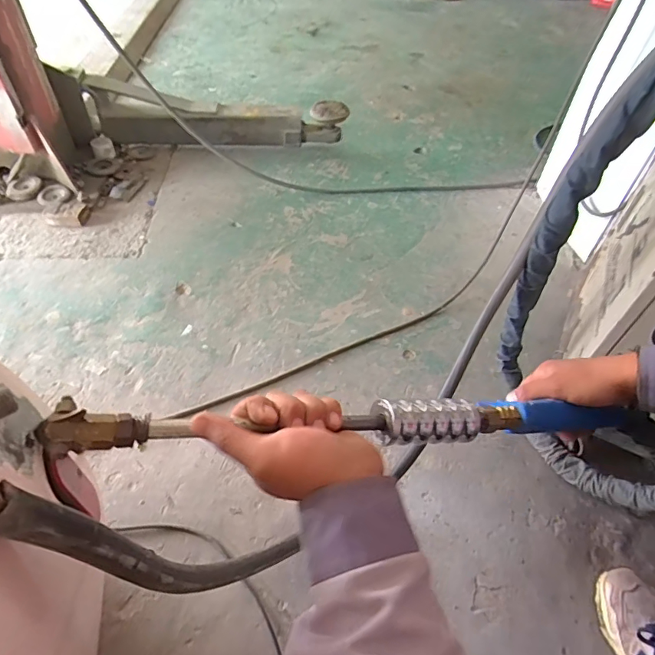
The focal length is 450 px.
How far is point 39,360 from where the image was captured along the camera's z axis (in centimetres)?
94.6

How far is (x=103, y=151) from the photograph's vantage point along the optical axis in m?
1.44

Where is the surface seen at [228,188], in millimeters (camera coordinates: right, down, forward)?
(-308, -435, 1415)

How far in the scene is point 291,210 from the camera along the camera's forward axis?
1347 millimetres

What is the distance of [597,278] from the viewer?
2.724 ft

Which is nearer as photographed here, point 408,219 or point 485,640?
point 485,640

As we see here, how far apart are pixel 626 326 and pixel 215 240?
0.98m

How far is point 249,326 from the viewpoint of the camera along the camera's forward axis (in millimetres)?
1027

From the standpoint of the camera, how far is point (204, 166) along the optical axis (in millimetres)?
1486

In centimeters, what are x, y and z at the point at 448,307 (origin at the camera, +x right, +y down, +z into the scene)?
(28.7, -4.6, 107.7)

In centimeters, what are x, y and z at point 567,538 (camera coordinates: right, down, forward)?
(39.4, 34.5, 74.3)

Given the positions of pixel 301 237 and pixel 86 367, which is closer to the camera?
pixel 86 367

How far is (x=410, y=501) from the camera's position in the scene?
2.536 feet

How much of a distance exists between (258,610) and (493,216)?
119.0cm

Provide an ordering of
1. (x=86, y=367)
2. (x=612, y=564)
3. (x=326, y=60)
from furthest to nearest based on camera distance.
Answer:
(x=326, y=60)
(x=86, y=367)
(x=612, y=564)

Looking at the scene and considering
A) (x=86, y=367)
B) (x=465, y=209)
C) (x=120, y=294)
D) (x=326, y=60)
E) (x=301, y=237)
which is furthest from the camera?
(x=326, y=60)

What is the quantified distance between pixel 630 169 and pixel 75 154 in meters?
1.58

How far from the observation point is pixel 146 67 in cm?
207.8

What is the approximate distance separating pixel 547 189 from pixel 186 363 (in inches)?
45.63

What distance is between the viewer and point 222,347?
98.9cm

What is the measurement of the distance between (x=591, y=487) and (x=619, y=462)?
0.11 meters

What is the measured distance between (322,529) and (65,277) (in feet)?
3.56

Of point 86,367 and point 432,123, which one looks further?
point 432,123
